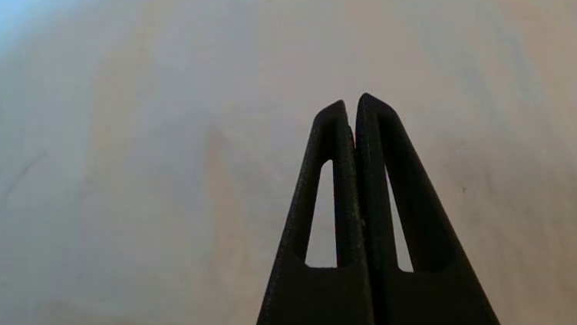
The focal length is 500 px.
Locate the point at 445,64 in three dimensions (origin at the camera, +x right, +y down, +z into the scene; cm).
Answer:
(6.7, -4.2, 20.9)

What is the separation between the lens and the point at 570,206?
0.686 feet

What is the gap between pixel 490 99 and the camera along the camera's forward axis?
20.7cm

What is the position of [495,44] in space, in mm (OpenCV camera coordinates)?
(89, -51, 209)

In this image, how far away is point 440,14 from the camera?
0.207 m

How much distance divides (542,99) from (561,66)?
0.070 feet

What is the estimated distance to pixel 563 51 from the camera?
0.218 m

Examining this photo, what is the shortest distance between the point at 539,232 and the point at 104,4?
0.200 meters

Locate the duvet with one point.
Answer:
(123, 124)

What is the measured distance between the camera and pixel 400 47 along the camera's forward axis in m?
0.209

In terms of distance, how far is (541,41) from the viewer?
8.45 inches

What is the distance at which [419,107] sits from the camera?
0.701ft

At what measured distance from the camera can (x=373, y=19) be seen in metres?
0.206
